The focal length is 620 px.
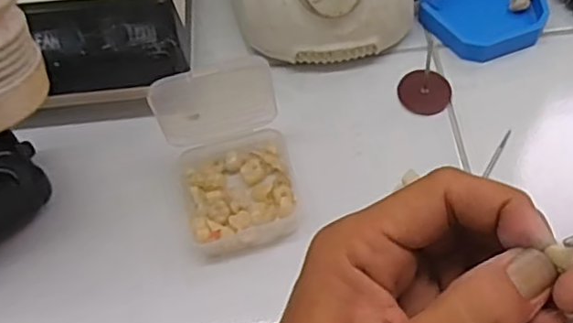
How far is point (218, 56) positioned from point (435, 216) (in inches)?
7.77

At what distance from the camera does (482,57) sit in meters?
0.359

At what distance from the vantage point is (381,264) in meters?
0.220

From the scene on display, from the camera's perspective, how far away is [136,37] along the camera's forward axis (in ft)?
1.042

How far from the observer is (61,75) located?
321 mm

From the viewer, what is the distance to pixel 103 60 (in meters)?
0.322

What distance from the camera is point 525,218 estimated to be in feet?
0.679

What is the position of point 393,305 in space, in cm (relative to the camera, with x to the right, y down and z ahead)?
(3.9, 5.0, 22.1)

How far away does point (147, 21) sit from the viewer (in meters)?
0.317

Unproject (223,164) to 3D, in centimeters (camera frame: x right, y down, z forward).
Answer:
(-3.0, 0.1, 33.6)

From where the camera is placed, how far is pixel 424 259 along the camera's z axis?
24.4 centimetres

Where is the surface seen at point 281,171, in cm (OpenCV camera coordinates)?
(-0.1, 0.5, 33.3)

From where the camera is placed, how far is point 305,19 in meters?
0.336
